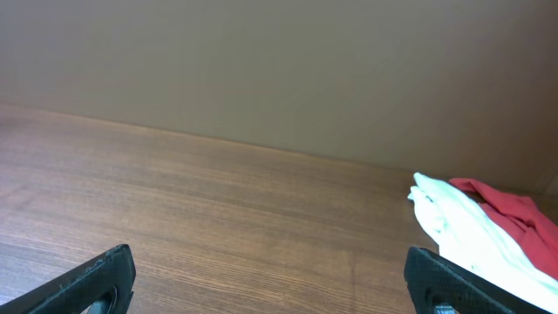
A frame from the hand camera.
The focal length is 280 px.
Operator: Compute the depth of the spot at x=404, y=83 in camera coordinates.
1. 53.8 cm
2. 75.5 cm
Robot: 1.
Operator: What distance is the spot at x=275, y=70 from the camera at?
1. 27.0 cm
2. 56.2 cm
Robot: 2.
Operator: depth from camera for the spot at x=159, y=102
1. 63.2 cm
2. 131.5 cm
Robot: 1.
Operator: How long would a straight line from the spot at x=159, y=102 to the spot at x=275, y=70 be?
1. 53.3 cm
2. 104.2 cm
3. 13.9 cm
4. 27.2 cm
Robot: 4.
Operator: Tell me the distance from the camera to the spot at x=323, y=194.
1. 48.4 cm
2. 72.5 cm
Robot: 1.
